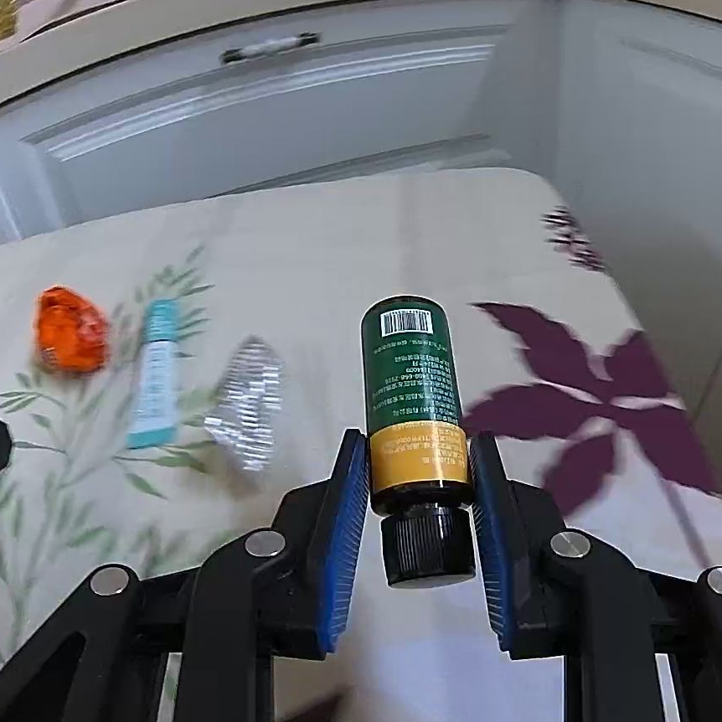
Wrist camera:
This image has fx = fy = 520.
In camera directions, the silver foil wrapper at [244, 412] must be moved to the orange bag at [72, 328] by 10.9 cm to the left, 3.1 cm up and 3.0 cm forward.
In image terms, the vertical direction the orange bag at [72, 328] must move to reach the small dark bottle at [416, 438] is down.
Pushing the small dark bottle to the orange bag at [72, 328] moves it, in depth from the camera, farther
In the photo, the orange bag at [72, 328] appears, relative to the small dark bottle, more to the left.
